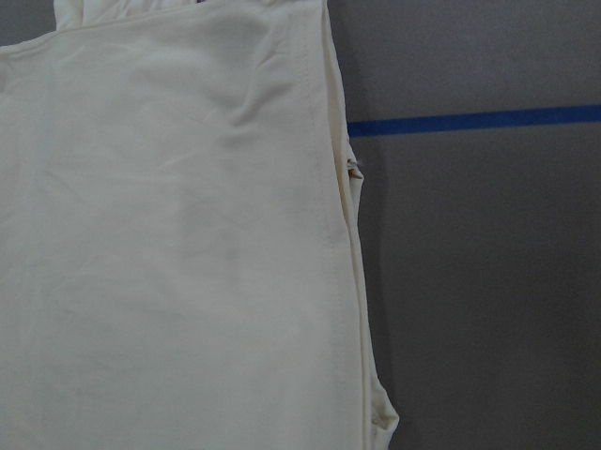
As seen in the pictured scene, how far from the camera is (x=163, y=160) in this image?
31.0cm

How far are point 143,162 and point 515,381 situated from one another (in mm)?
282

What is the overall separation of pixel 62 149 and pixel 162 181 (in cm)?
9.6

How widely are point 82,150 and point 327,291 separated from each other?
216mm

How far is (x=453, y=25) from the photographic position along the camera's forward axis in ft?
0.889

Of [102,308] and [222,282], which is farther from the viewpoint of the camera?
[102,308]

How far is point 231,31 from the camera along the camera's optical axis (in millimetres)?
309

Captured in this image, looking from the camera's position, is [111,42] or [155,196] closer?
[155,196]

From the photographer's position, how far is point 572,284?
0.248 m

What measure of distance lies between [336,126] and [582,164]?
0.145 m

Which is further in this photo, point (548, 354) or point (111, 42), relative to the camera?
point (111, 42)

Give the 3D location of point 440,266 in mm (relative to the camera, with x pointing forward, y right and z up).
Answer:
(267, 85, -27)

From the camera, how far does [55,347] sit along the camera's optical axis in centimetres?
32.9

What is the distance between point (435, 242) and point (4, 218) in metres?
0.334

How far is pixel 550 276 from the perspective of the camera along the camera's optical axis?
251 mm

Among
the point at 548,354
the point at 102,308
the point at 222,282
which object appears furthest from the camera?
the point at 102,308

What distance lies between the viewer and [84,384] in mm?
319

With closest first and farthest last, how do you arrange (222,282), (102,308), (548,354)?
(548,354), (222,282), (102,308)

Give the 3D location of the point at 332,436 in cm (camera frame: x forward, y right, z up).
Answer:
(26.7, 1.9, -13.1)

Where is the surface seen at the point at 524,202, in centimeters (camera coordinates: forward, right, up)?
(25.7, 13.2, 1.3)

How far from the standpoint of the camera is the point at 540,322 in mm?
251

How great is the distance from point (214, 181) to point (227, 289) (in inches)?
2.94

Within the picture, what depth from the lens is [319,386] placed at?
270mm
